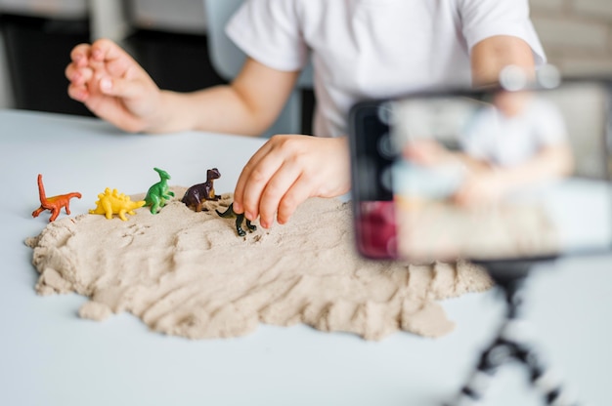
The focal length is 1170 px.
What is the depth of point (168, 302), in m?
0.962
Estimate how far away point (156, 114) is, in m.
1.298
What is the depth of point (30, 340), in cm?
93.4
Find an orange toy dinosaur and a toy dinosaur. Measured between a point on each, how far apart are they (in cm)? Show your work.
Orange toy dinosaur: at (53, 202), depth ≈ 111.0 cm
Toy dinosaur: at (115, 205), depth ≈ 109.1 cm
Gap in the image plane ≈ 6.2 cm
Depth gap = 111.0 − 109.1 = 1.9 cm
Distance = √(gap in the image plane² + depth gap²) = √(6.2² + 1.9²) = 6.5 cm
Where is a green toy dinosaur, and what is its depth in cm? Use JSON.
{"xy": [158, 192], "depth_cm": 111.0}
